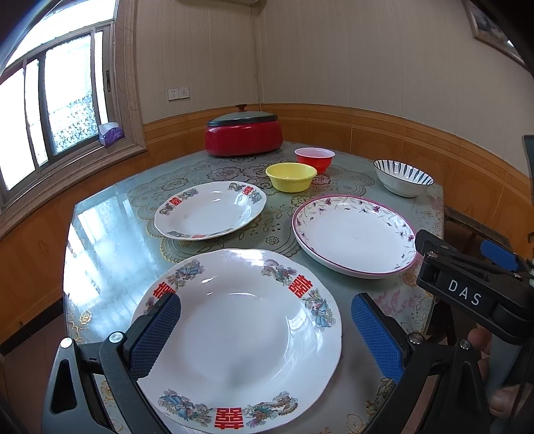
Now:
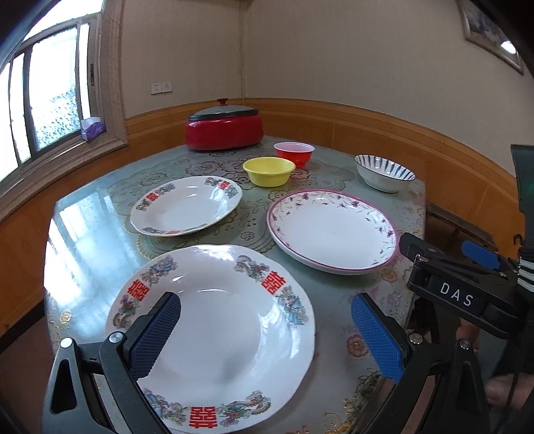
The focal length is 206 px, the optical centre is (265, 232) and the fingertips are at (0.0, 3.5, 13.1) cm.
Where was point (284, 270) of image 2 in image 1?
[311, 274]
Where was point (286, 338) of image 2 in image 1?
[312, 340]
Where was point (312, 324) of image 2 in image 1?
[339, 327]
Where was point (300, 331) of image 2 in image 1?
[327, 333]
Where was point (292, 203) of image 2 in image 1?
[315, 208]
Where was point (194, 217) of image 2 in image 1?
[218, 222]
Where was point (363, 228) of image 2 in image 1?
[385, 233]
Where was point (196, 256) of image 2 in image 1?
[223, 260]
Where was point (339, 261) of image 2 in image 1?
[362, 265]
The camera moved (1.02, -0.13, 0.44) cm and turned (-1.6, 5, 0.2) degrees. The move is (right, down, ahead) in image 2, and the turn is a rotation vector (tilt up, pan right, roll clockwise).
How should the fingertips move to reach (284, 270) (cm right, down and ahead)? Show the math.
In image 1: (311, 274)
Lens distortion: small
Without the rotation = (311, 274) rotated by (1.6, -5, -0.2) degrees = (292, 267)
Disparity in x = 292 - 284 = 8 px, too small to triangulate
Estimated depth: about 21.1 cm
Right of the camera = (x - centre x) * depth / focal length = (284 - 265) * 21.1 / 206 = 1.9 cm
Down from the camera = (y - centre y) * depth / focal length = (270 - 232) * 21.1 / 206 = 3.9 cm
From the fingertips = (right, down, depth) - fingertips = (1.9, 3.9, 21.1) - (0.0, 3.5, 13.1) = (1.9, 0.4, 8.0) cm
Between the fingers? no
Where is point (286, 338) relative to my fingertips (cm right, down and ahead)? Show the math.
In image 1: (312, 340)
Lens distortion: too large to triangulate
Estimated depth: about 16.3 cm
Right of the camera: about 1.8 cm
Down from the camera: about 9.3 cm
From the fingertips = (right, down, depth) - fingertips = (1.8, 9.3, 16.3) - (0.0, 3.5, 13.1) = (1.8, 5.8, 3.2) cm
Between the fingers? no
